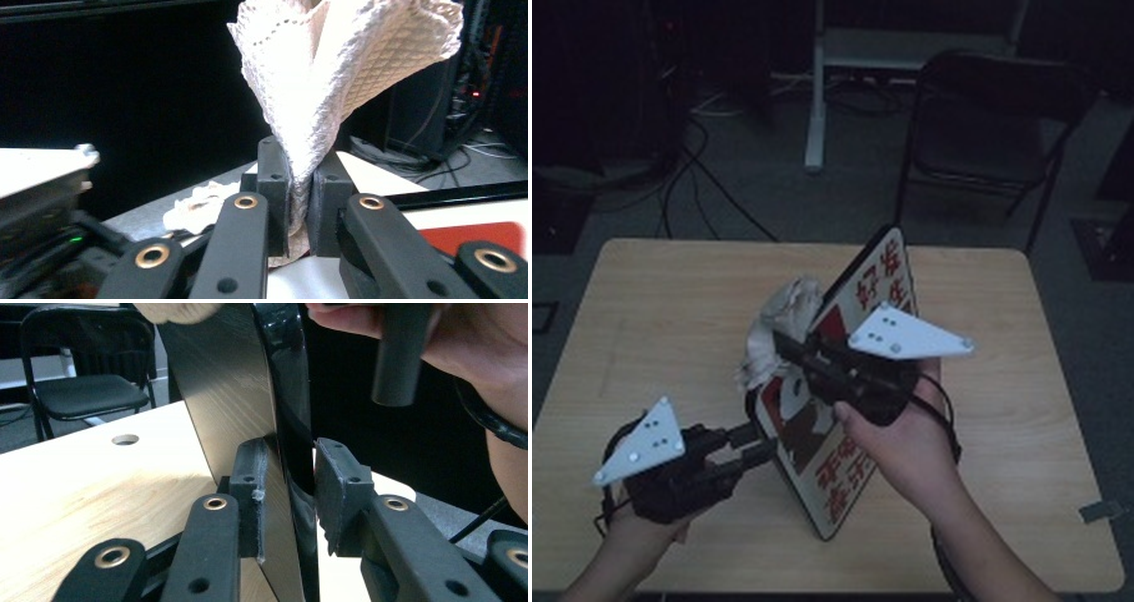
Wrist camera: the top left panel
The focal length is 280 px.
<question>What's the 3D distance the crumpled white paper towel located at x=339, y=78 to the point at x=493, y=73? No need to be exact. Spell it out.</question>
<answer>two hundred thirteen centimetres</answer>
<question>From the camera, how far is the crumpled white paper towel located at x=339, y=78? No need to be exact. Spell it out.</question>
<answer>seven centimetres</answer>
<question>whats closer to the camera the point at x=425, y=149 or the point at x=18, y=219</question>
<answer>the point at x=18, y=219</answer>
